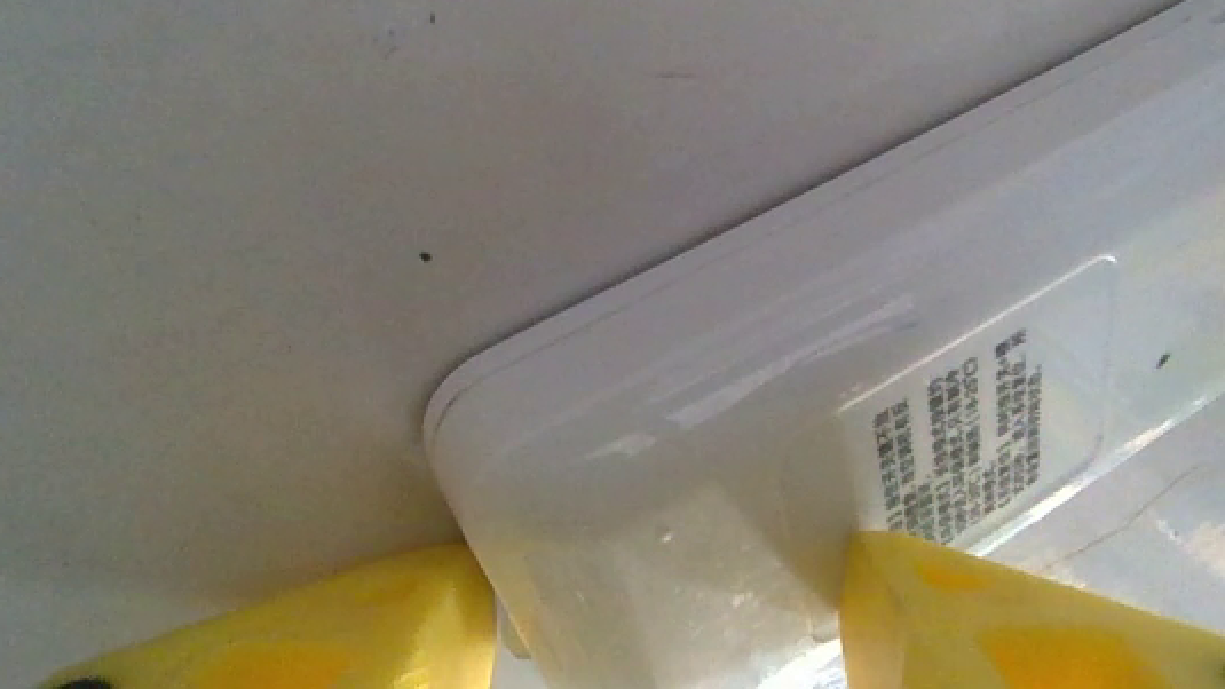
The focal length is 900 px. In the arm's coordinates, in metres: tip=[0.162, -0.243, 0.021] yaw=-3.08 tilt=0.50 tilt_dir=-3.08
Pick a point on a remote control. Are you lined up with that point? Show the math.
Remote control: pixel (878, 383)
Where the gripper would land: (664, 578)
Gap right in the image ~ 0.018 m
Gap up in the image ~ 0.023 m
Image right, in the arm's axes = (cos(yaw), sin(yaw)) = (cos(-3.08), sin(-3.08)) = (-0.998, -0.062)
Image up, in the arm's axes = (-sin(yaw), cos(yaw)) = (0.062, -0.998)
Move = gap right * image right + gap up * image up = 0.018 * (-0.998, -0.062) + 0.023 * (0.062, -0.998) = (-0.017, -0.024) m
Goal = tip + move = (0.162, -0.243) + (-0.017, -0.024) = (0.145, -0.267) m
Distance to move = sqrt((-0.017)**2 + (-0.024)**2) = 0.029 m
Lined up (within 0.02 m)? 0.029 >= 0.02, so no
